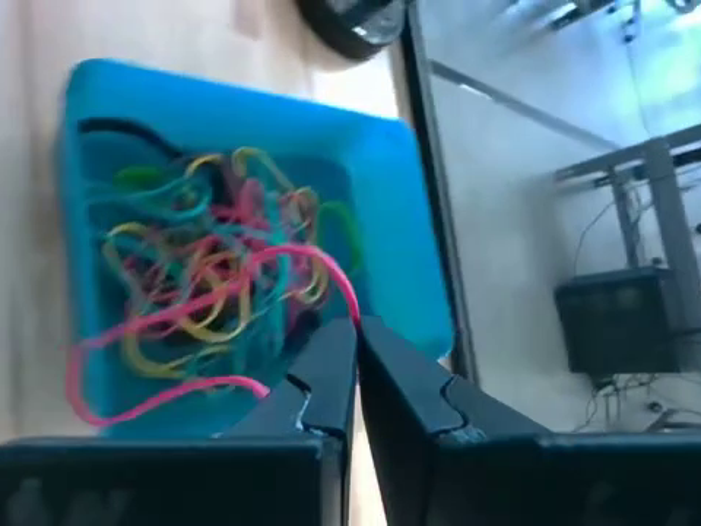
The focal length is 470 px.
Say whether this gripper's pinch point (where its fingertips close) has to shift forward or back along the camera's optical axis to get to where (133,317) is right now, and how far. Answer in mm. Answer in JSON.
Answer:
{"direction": "forward", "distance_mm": 139}

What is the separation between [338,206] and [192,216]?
0.509 ft

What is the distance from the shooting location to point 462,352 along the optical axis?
0.480m

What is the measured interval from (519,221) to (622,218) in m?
0.832

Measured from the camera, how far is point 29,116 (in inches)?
9.84

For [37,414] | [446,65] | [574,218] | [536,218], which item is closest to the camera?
[37,414]

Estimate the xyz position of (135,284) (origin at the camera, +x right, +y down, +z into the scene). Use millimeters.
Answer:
(-117, 11, 250)

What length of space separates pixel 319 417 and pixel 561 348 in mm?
2773

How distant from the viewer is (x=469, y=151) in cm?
235.2

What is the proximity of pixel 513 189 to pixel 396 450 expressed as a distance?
2.665 m

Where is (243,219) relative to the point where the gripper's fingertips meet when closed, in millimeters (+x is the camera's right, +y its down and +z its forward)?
(-69, -44, 175)

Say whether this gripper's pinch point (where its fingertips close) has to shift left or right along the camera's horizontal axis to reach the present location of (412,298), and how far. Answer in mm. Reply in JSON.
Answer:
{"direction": "right", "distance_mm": 46}

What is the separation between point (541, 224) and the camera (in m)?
2.698

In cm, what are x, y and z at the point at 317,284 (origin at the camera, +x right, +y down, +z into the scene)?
(-2.6, 1.6, 36.3)

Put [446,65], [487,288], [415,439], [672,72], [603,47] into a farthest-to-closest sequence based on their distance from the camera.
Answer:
[672,72] → [603,47] → [446,65] → [487,288] → [415,439]

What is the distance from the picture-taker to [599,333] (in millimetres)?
2431

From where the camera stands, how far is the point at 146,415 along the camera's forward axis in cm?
26.2

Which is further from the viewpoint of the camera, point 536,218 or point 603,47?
point 603,47

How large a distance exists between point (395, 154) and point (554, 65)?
346.4cm

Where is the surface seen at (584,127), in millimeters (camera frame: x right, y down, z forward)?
(1667, -965, 3477)

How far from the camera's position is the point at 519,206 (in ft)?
8.406

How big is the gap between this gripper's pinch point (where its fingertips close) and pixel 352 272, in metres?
0.291

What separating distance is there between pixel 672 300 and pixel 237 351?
2509 millimetres

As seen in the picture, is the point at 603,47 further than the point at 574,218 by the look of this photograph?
Yes

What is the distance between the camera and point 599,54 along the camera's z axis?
401.7cm

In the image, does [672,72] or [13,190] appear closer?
[13,190]

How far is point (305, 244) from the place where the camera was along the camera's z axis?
368 mm
